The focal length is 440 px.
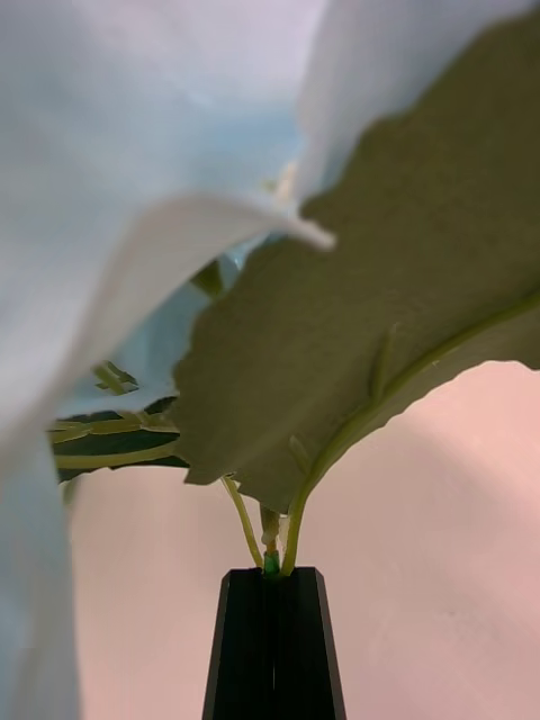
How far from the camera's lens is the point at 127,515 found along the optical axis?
285mm

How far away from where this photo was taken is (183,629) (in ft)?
0.886

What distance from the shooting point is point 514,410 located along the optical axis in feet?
0.783

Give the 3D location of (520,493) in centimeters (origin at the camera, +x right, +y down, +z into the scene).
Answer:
(13.7, 7.1, 23.5)

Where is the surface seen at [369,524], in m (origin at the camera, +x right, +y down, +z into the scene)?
(0.060, 0.093, 0.251)

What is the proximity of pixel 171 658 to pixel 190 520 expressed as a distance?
85mm

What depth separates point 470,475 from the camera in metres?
0.241

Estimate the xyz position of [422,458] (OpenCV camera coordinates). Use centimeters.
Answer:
(8.9, 5.4, 24.7)

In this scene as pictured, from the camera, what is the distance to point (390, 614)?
0.800 feet

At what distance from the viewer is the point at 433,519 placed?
0.798ft

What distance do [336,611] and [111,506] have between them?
0.504 ft

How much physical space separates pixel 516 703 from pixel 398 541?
96 millimetres

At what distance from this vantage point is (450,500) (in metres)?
0.242

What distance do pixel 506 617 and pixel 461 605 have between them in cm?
2.2

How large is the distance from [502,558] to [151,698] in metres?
0.226

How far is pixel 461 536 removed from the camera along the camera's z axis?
23.9 centimetres

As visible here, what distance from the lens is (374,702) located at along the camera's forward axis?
0.242 meters

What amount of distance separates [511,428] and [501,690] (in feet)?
0.447
